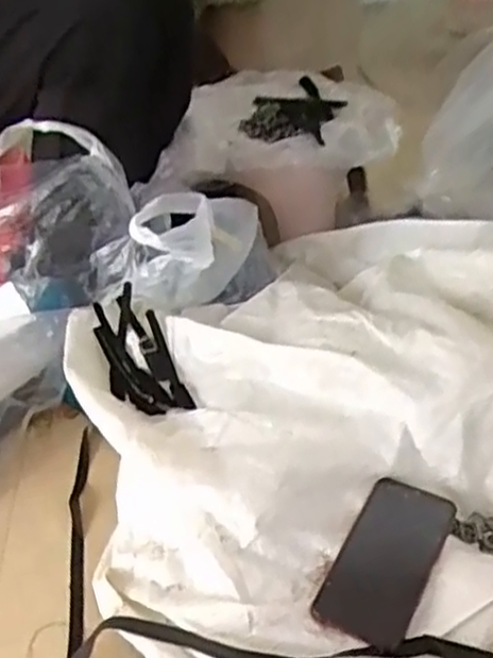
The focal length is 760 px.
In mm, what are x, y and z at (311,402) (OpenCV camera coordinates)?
(65, 73, 758)

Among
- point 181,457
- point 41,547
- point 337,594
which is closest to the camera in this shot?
point 337,594

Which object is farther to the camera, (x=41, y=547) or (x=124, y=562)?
(x=41, y=547)

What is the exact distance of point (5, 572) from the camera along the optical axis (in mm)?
832

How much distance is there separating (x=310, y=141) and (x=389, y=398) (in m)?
0.503

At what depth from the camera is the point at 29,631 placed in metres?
0.781

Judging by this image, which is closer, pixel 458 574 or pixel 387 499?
pixel 458 574

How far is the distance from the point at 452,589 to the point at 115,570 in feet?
1.039

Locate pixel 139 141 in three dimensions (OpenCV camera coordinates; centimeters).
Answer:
(-14.8, -25.6, 108.1)

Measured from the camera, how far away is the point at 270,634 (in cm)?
60.6

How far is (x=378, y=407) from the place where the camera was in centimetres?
74.5

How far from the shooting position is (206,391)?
80.6 cm

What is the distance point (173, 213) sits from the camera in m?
0.937

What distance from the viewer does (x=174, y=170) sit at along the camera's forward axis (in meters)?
1.178

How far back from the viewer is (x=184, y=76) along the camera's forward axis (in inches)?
40.61

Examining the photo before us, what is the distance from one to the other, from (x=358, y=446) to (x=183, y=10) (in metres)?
0.509

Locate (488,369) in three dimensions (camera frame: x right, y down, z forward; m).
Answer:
(0.229, 0.039, 0.729)

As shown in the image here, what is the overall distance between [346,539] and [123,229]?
18.94 inches

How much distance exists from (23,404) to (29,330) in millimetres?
133

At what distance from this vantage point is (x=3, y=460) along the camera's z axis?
0.939 metres

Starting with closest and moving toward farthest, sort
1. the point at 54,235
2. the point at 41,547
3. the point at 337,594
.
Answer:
the point at 337,594 → the point at 41,547 → the point at 54,235

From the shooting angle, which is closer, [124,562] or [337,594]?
[337,594]

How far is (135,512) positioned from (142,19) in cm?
49.7
